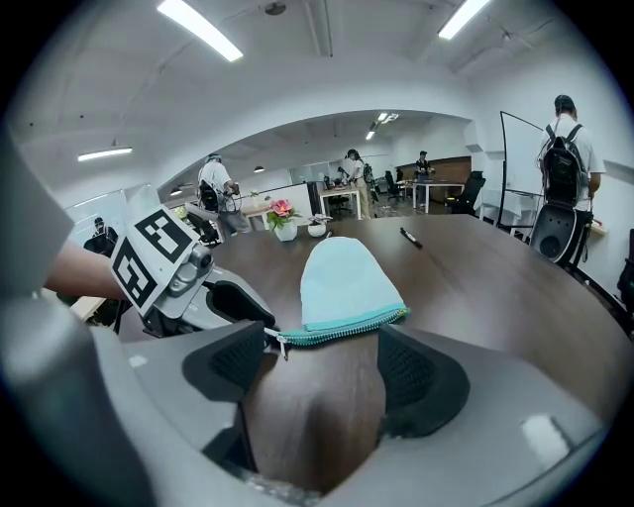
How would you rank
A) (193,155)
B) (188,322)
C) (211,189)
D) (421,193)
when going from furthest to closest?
(421,193) → (193,155) → (211,189) → (188,322)

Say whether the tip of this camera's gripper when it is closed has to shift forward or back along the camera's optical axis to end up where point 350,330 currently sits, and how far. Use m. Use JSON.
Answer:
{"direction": "forward", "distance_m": 0.062}

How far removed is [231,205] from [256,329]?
196.6cm

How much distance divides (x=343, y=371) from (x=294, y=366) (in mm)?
54

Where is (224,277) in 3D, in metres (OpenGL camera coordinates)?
(-0.127, -0.035, -0.177)

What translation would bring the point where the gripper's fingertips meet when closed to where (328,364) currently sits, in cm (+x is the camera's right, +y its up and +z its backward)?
(1.6, -7.1, -3.3)

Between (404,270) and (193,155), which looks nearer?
(404,270)

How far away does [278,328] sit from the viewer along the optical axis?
0.196 metres

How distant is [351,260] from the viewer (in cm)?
26.8

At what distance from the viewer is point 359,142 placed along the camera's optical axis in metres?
4.015

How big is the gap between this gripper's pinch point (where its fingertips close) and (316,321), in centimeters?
8.3

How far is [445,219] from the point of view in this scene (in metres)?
0.489

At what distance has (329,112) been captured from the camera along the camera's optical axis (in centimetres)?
195.4

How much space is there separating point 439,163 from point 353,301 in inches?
184.02

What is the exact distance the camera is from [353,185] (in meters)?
2.930

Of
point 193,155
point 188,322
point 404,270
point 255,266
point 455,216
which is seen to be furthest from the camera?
point 193,155

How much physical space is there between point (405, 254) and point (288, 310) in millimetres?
277

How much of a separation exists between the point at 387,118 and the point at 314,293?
499.8cm

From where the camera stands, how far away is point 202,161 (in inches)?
102.55

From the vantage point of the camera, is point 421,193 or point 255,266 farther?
point 421,193

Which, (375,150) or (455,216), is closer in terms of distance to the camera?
(455,216)

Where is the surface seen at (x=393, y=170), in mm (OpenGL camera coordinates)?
(2515, 2752, -4457)

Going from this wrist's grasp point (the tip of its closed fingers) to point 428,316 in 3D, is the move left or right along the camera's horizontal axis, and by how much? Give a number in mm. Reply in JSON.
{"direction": "right", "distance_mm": 153}

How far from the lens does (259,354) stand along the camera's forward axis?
82mm

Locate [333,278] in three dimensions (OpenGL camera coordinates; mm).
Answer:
(22, -46, -247)

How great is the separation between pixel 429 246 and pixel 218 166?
6.539 feet

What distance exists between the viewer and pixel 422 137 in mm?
3061
